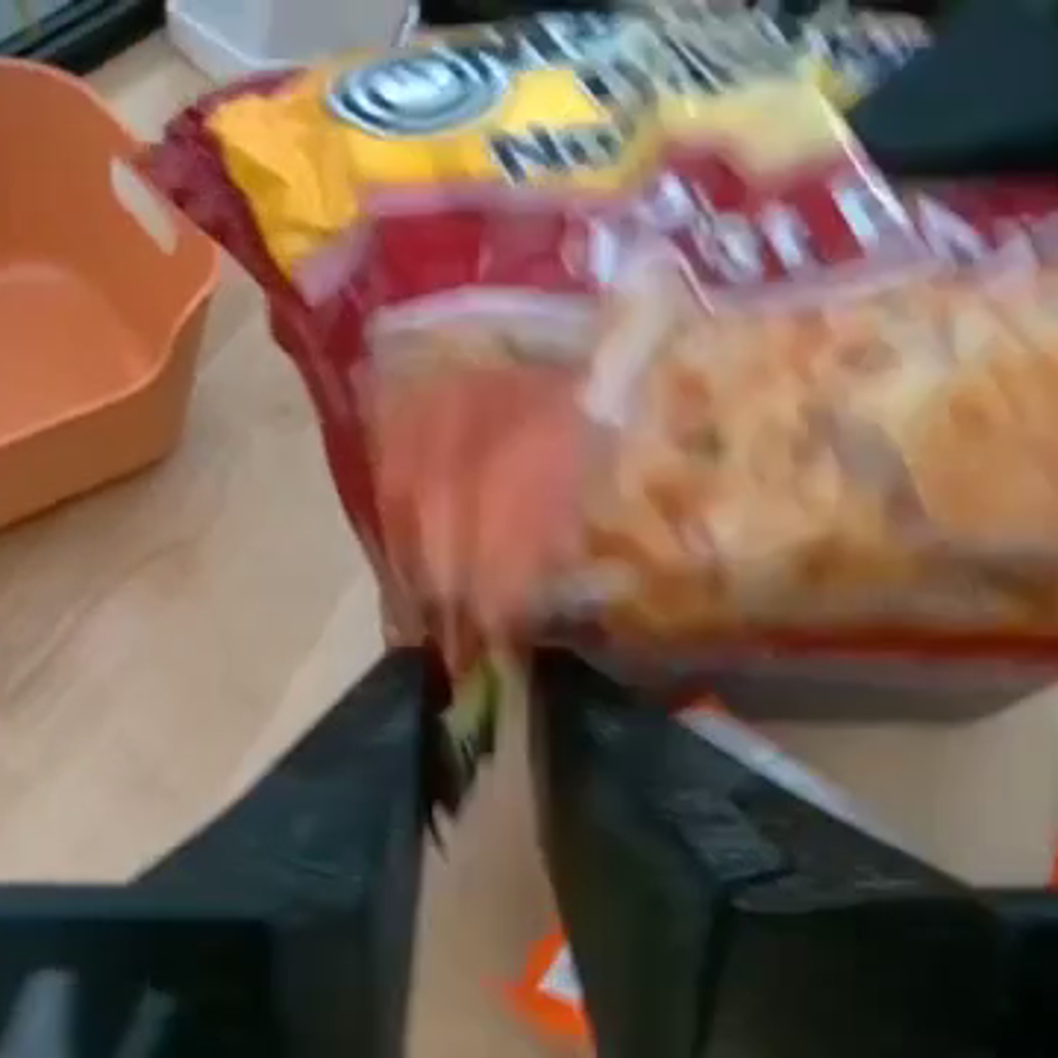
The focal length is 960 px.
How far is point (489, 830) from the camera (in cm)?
27.1
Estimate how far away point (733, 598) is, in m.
0.090
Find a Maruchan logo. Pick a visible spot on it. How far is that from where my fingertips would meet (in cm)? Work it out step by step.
Where the fingertips would meet: at (480, 704), depth ≈ 11.0 cm
Maruchan logo: at (415, 92), depth ≈ 12.4 cm
Ahead = object depth - fingertip depth = 12.4 - 11.0 = 1.4 cm
Right of the fingertips ≈ -0.7 cm
Down from the fingertips ≈ -7.7 cm
Distance = √(ahead² + right² + down²) = √(1.4² + (-0.7)² + (-7.7)²) = 7.9 cm
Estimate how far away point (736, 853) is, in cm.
6.2
